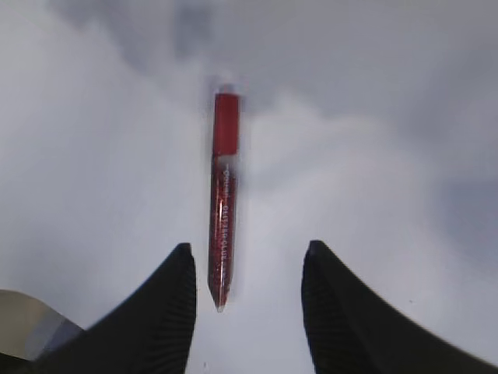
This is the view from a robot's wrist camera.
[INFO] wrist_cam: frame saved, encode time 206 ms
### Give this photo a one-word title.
Pen

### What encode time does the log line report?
206 ms

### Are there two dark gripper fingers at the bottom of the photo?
Yes, two dark fingers reach up from the bottom edge.

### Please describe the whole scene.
A slim, dark red pen-like object with lettering along its side lies on a pale, bluish-white surface, pointing towards the bottom of the view. Two dark gripper fingers come up from the bottom edge, and part of a rounded beige object shows in the lower left corner. Soft shadows fall across the surface.

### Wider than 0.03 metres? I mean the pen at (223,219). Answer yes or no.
No

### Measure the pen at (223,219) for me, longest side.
0.135 metres

